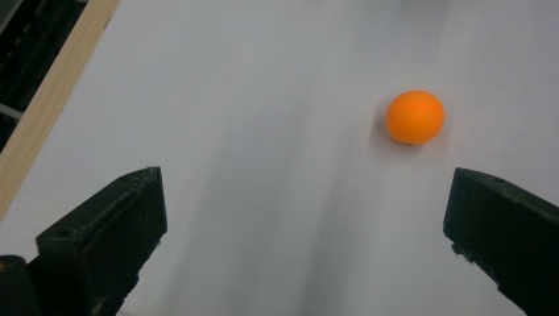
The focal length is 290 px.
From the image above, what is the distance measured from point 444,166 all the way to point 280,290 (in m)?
0.156

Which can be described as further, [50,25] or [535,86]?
[50,25]

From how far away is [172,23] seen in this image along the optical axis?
0.346 metres

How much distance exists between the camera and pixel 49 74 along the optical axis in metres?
0.410

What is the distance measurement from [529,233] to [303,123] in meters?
0.202

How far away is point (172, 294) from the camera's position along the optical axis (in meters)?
0.238

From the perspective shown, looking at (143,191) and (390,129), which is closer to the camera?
(143,191)

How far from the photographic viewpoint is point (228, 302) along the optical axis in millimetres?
225

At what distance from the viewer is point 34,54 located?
152.7 cm

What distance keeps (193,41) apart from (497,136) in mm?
310

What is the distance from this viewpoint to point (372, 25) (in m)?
0.272

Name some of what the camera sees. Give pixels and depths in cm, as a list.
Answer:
- ball (414,117): 19.7 cm

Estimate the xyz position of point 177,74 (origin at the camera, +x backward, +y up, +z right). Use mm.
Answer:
(-317, 93, -114)

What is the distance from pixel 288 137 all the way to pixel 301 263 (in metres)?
0.107

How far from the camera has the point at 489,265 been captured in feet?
0.246

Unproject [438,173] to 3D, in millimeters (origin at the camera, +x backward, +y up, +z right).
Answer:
(-215, -11, 120)

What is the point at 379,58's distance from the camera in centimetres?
25.9
